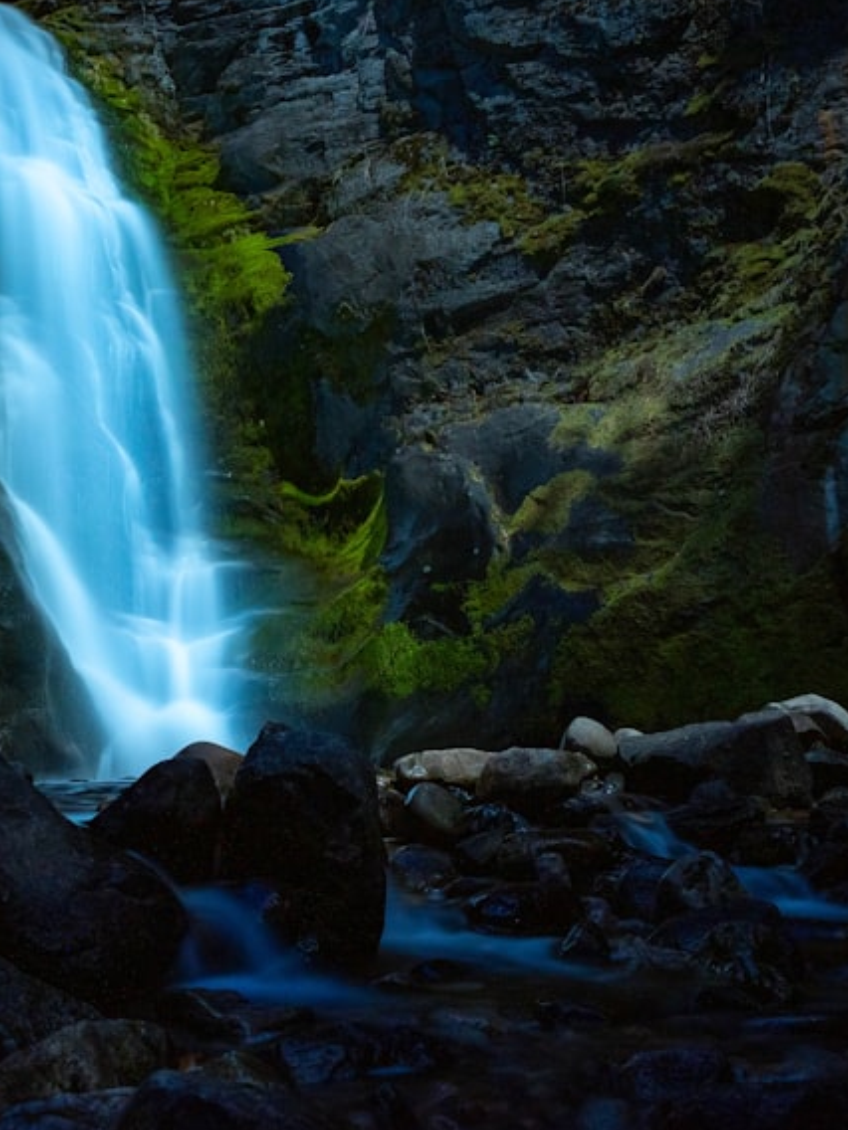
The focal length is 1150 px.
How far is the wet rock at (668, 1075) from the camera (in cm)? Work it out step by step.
Edges: (619, 1087), (728, 1059)
Physical size ≈ 32.4 cm
Size in pixels = √((728 - 619)² + (1087 - 1059)²) = 113 px
Depth = focal length · physical size / size in pixels = 1150 · 32.4 / 113 = 329.7 cm
